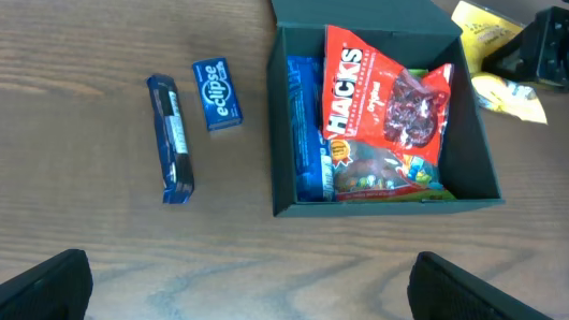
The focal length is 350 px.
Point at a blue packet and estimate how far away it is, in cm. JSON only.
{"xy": [172, 144], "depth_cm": 34.7}
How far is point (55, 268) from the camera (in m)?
0.080
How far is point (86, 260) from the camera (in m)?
0.096
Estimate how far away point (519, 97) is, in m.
0.413
